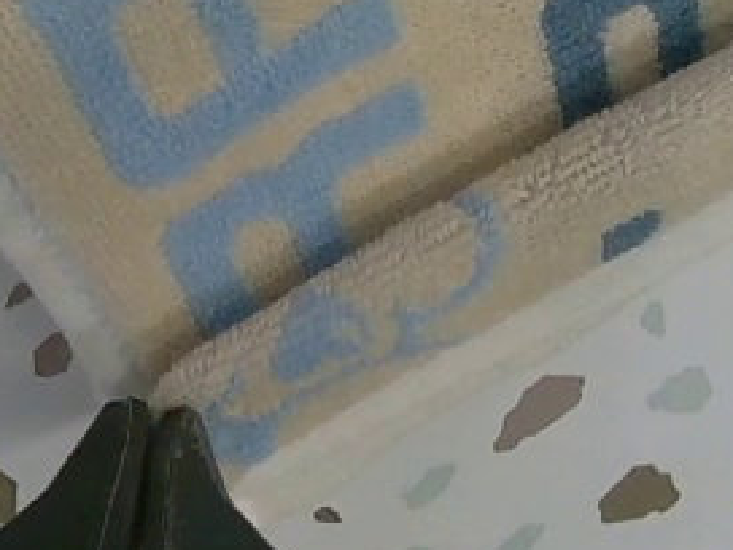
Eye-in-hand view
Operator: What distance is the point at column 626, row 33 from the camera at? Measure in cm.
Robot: 16.4cm
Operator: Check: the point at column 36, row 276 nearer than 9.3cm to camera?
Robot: No
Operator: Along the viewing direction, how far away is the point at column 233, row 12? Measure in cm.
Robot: 13.7cm
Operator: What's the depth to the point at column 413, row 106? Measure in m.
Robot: 0.155m
